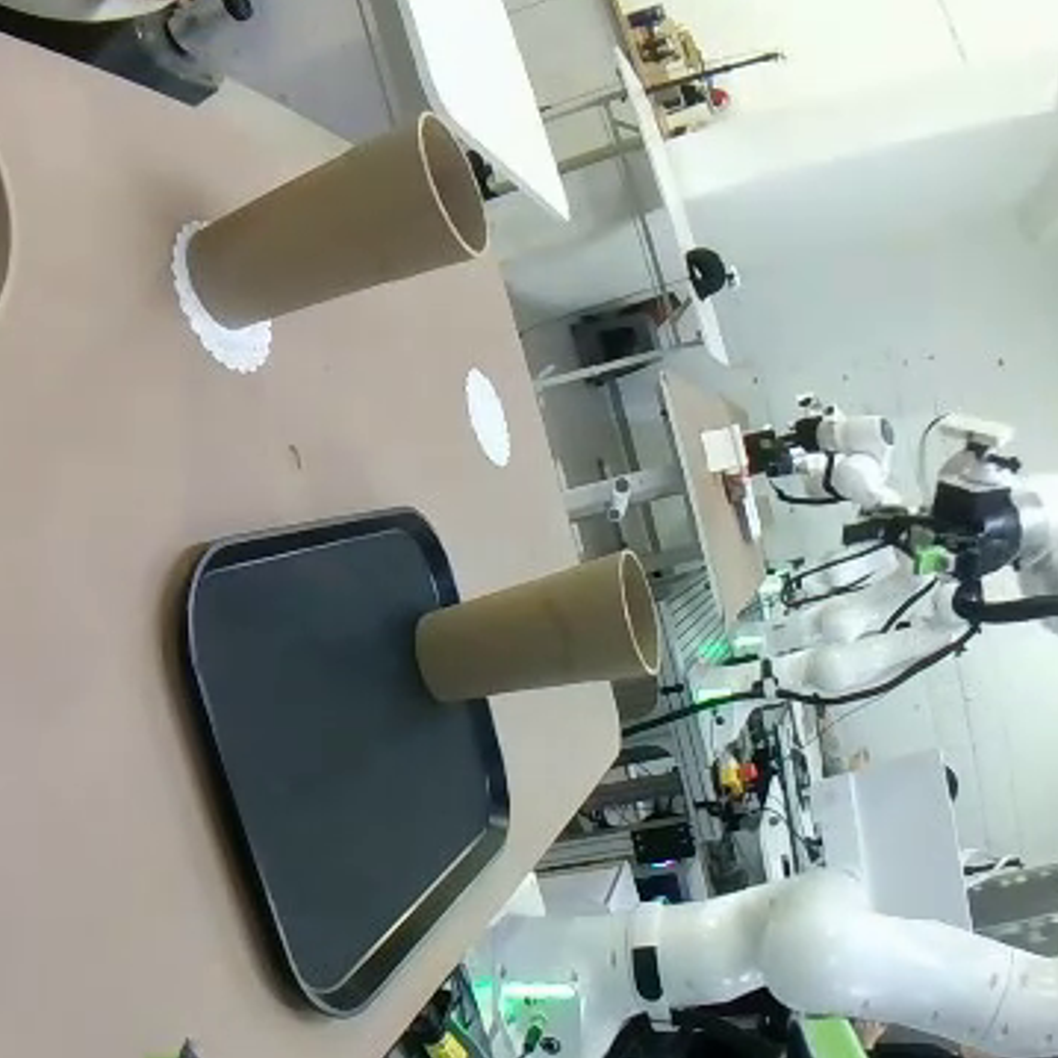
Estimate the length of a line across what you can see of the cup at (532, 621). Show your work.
Real size ≈ 6.9 cm
Edges: (524, 586), (549, 686)
Apparent size = √((549 - 524)² + (686 - 586)²) = 103 px
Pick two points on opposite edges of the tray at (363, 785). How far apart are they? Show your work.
Real size ≈ 26.0 cm
Edges: (291, 531), (407, 952)
Apparent size = √((407 - 291)² + (952 - 531)²) = 437 px
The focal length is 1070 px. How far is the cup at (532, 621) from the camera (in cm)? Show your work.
Distance from the camera = focal length × real size / apparent size = 1070 × 6.9 / 103 = 71.7 cm
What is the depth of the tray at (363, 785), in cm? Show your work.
Distance from the camera = focal length × real size / apparent size = 1070 × 26.0 / 437 = 63.7 cm
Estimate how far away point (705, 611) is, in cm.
288.0
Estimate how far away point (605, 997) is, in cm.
106.0
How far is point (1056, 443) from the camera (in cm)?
459.1
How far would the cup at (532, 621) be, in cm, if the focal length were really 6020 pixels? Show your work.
Distance from the camera = focal length × real size / apparent size = 6020 × 6.9 / 103 = 403.3 cm
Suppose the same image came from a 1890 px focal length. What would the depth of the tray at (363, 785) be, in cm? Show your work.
Distance from the camera = focal length × real size / apparent size = 1890 × 26.0 / 437 = 112.4 cm
